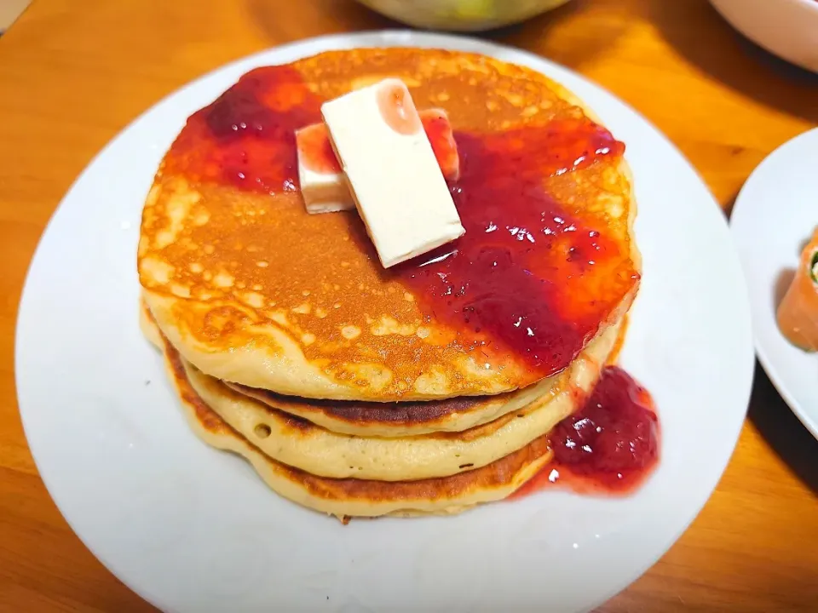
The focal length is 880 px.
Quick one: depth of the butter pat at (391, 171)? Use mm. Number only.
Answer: 242
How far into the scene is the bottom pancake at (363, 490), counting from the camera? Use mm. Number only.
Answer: 249
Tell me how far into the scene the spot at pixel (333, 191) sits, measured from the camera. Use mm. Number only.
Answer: 252
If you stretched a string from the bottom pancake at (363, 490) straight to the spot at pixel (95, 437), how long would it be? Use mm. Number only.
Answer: 79
